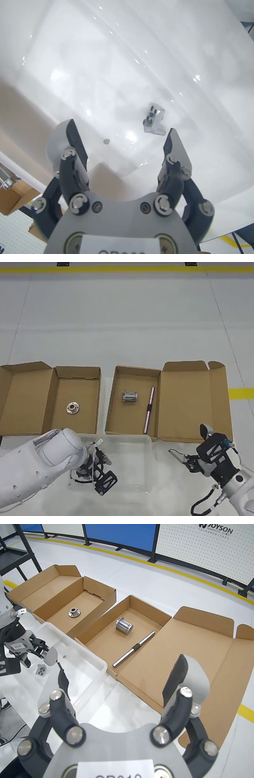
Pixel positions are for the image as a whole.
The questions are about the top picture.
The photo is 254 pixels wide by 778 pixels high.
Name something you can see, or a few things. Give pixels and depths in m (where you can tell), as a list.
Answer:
- clear tub (36,72)
- bracket (153,117): 0.162 m

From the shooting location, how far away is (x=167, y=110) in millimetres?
173

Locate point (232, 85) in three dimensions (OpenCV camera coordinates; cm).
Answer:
(13.7, -5.3, 15.4)

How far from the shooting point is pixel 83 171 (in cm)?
8.8

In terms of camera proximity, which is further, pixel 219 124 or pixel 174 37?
pixel 219 124

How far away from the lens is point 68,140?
0.308ft

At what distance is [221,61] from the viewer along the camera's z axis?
143mm

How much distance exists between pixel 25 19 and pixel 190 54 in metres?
0.229

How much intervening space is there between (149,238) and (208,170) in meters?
0.209

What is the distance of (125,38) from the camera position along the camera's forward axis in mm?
140

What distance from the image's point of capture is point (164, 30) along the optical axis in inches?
5.29

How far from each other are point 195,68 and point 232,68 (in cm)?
4.6

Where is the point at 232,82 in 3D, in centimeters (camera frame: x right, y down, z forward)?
(13.6, -5.7, 15.2)

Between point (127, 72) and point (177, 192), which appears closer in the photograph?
point (177, 192)

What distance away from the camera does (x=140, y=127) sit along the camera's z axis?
0.611ft

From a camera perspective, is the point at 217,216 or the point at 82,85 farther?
the point at 217,216

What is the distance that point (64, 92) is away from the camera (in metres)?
0.172

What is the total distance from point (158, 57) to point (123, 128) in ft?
0.357
